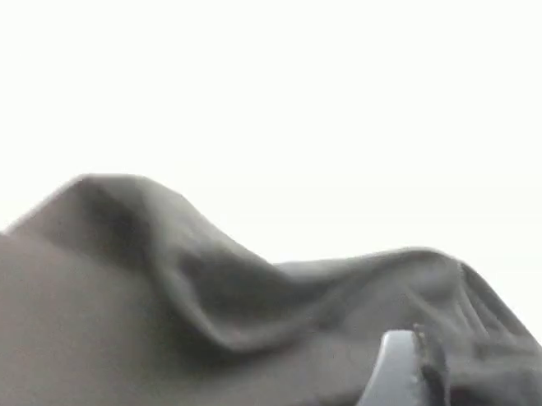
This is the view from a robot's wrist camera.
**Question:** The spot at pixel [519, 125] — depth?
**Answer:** 409 mm

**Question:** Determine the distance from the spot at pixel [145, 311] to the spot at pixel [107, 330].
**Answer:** 15 mm

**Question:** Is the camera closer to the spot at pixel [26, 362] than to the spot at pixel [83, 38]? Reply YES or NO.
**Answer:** YES

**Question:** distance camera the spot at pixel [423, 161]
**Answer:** 378 mm

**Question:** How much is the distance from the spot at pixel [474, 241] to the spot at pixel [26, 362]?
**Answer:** 210 mm

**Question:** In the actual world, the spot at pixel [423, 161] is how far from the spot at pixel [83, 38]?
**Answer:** 173 mm

